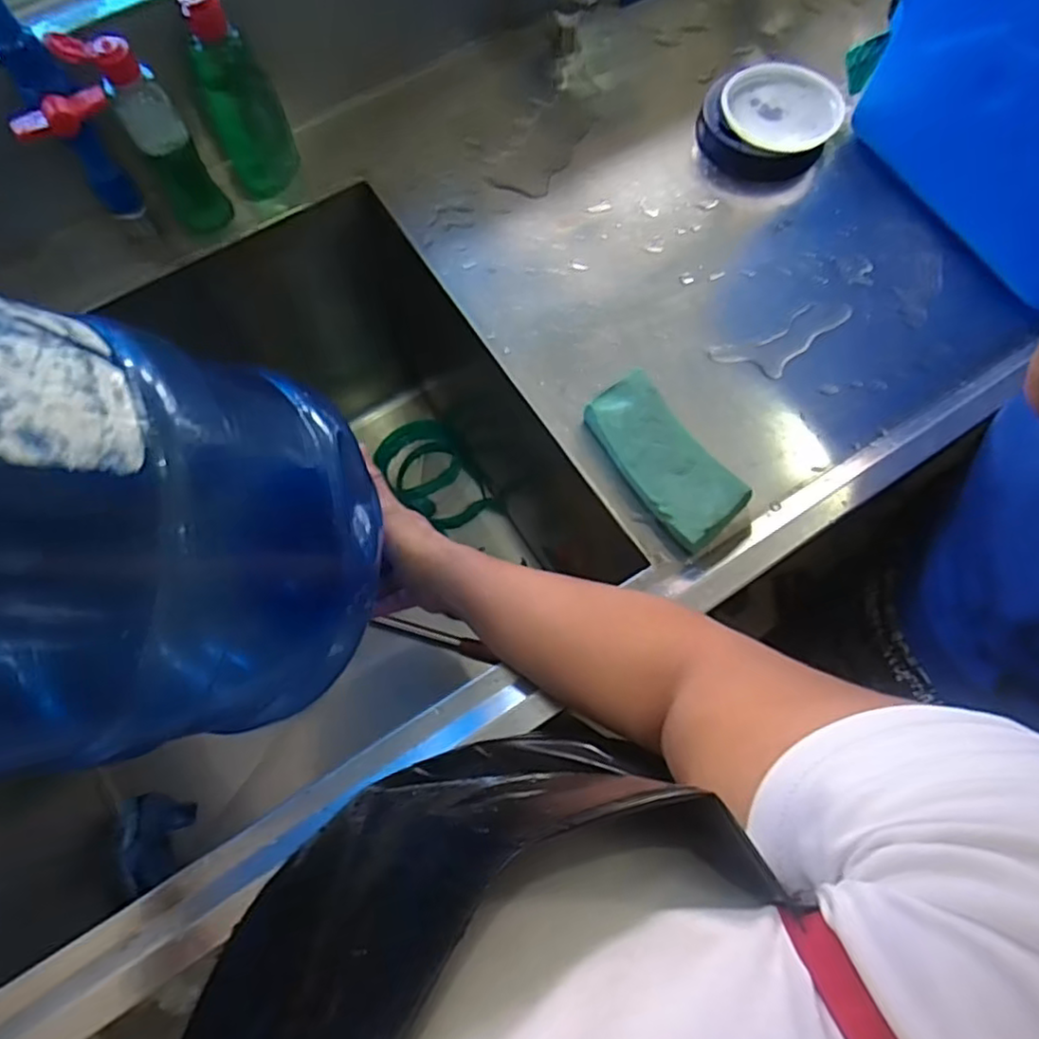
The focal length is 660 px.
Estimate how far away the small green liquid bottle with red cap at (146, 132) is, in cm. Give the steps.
Opposite edges: (63, 34), (215, 233)
Physical size ≈ 20.7 cm
Size in pixels = √((215 - 63)² + (233 - 34)²) = 250 px
Distance = focal length × physical size / size in pixels = 660 × 20.7 / 250 = 54.6 cm
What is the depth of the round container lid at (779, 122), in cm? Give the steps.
Opposite edges: (696, 120), (844, 120)
Physical size ≈ 14.0 cm
Size in pixels = 844 - 696 = 148 px
Distance = focal length × physical size / size in pixels = 660 × 14.0 / 148 = 62.4 cm
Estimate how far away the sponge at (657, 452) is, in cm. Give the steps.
Opposite edges: (600, 393), (724, 528)
Physical size ≈ 14.5 cm
Size in pixels = √((724 - 600)² + (528 - 393)²) = 183 px
Distance = focal length × physical size / size in pixels = 660 × 14.5 / 183 = 52.3 cm
